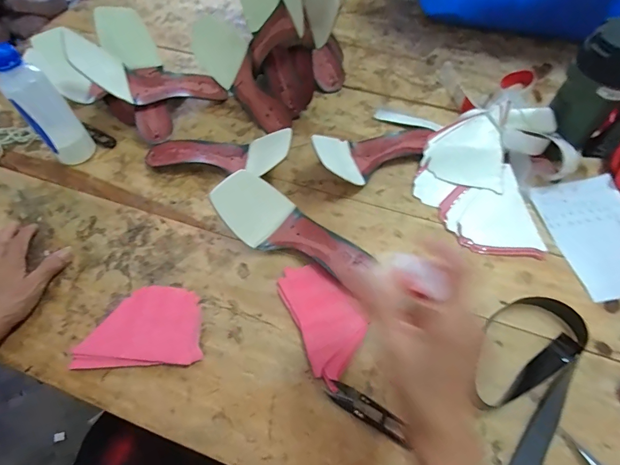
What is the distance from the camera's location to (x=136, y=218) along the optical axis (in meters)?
0.51

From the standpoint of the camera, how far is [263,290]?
450 millimetres

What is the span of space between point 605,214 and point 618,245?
4.9cm

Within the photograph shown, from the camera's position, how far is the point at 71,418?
0.96 m

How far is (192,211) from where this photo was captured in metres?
0.51

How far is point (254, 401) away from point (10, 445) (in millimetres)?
973

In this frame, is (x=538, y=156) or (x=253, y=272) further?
(x=538, y=156)

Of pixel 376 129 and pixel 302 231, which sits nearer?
pixel 302 231

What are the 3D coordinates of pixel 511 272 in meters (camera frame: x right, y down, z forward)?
(0.260, 0.051, 0.468)

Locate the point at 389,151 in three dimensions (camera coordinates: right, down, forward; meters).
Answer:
(0.124, -0.127, 0.567)

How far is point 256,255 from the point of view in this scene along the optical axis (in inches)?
18.65

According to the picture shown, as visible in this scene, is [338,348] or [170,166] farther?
[170,166]

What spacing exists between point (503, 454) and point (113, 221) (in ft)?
1.78

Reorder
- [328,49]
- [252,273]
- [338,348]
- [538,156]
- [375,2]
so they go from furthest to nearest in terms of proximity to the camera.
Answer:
[375,2], [328,49], [538,156], [252,273], [338,348]

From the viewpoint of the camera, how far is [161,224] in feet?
1.64

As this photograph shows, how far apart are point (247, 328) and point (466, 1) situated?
75.2cm

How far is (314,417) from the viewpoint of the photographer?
1.233ft

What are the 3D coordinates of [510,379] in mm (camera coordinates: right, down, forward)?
(217, 159, 392)

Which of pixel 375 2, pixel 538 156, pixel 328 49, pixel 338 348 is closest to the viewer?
pixel 338 348

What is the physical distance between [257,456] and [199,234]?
27.7 centimetres

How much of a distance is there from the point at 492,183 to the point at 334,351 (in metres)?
0.34

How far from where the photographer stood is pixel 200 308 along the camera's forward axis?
1.424 ft

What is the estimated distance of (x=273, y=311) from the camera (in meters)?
0.44
